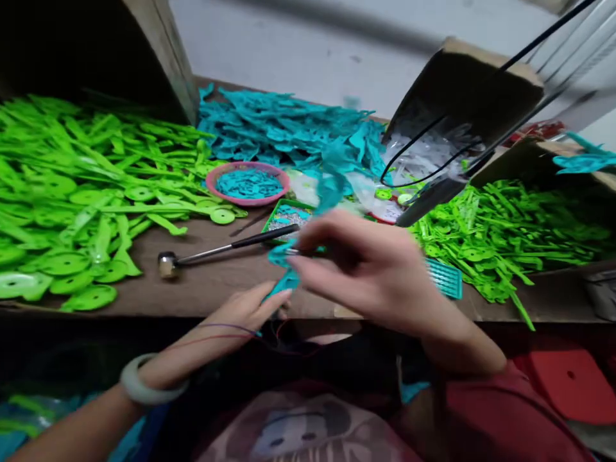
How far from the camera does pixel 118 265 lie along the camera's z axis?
0.40 m

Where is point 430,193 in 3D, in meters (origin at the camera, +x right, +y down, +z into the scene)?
(0.187, -0.076, 0.290)

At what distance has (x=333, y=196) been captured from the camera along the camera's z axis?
26.8 centimetres

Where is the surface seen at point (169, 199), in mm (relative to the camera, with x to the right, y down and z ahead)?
(-275, -85, 473)

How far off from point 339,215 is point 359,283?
0.05 meters

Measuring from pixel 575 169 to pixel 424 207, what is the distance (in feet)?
1.06

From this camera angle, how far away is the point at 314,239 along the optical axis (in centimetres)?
12.2

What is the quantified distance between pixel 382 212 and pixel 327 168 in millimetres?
205

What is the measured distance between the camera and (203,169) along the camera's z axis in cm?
53.3

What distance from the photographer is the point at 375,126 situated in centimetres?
67.7

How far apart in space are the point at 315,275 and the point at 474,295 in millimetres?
518

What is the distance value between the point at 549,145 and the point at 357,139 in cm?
47.2

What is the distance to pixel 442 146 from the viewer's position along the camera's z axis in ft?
2.00

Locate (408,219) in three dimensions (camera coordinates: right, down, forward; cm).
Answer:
(18.8, -2.8, 36.0)

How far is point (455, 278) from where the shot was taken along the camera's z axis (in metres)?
0.43

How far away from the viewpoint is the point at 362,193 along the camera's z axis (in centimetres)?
48.5

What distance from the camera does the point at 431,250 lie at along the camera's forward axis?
0.47m

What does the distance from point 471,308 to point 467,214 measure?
0.30m
